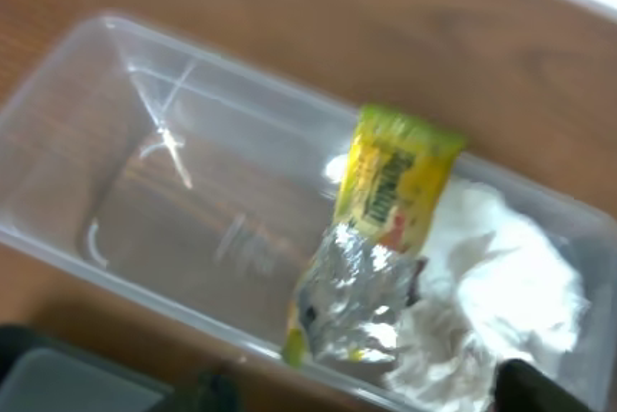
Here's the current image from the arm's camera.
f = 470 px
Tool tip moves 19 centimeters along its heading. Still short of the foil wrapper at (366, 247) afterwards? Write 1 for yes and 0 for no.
0

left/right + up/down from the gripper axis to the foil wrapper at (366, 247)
right 0.3 centimeters and down 4.7 centimeters

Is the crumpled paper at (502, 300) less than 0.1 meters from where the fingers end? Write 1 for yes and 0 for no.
0

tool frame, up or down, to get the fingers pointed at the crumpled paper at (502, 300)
down

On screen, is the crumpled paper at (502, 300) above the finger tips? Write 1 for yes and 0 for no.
1

